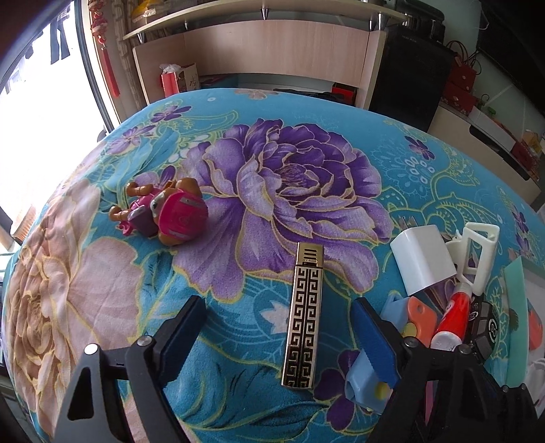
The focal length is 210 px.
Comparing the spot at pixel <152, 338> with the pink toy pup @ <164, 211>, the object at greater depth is the pink toy pup @ <164, 211>.
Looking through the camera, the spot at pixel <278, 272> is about 0.131 meters away.
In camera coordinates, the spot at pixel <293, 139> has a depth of 0.207 meters.
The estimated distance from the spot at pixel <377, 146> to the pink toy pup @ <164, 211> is 0.226 meters.
